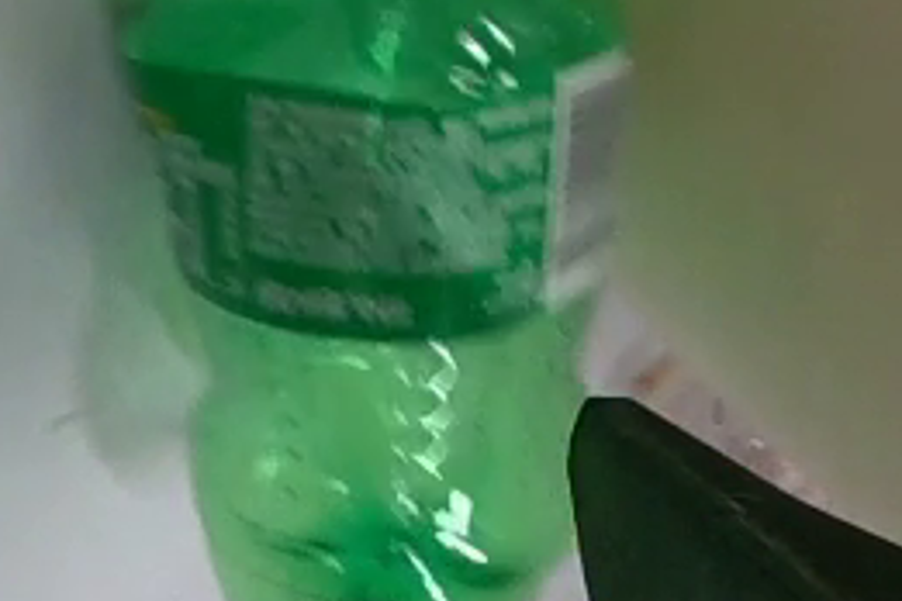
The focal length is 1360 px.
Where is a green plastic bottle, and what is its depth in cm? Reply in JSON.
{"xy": [371, 39], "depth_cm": 14.3}
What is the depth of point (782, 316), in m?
0.187
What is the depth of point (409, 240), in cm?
15.1
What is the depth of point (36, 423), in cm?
21.6
